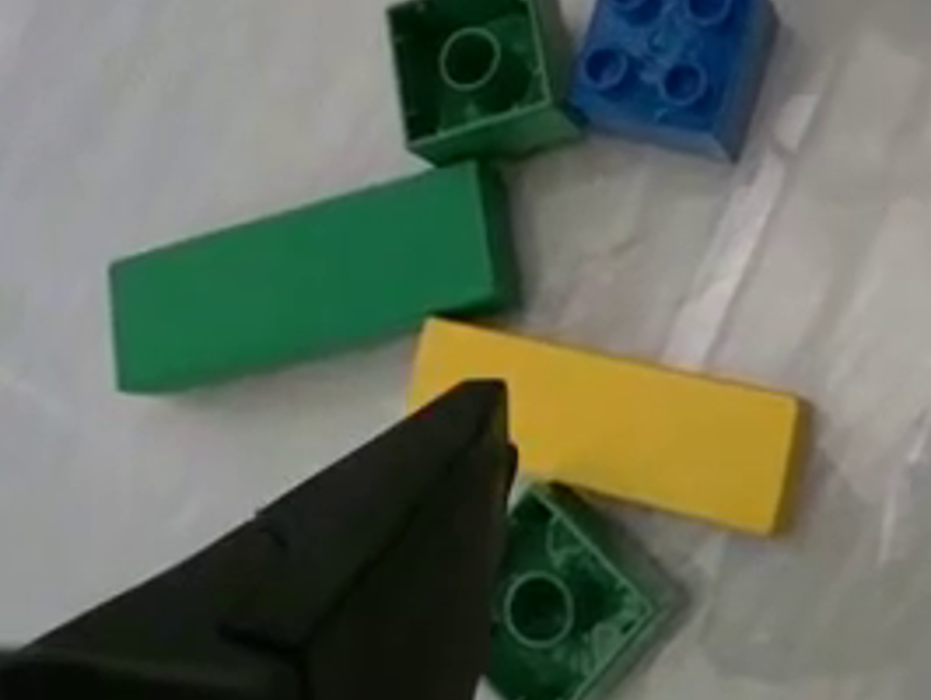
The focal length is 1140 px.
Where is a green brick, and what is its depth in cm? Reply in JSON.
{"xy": [271, 292], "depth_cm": 23.9}
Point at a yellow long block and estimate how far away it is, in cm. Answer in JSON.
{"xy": [659, 435], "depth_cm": 20.8}
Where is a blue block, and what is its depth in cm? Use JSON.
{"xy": [677, 47], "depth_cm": 21.7}
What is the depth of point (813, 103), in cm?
22.9
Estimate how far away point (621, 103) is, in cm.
21.8
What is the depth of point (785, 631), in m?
0.211
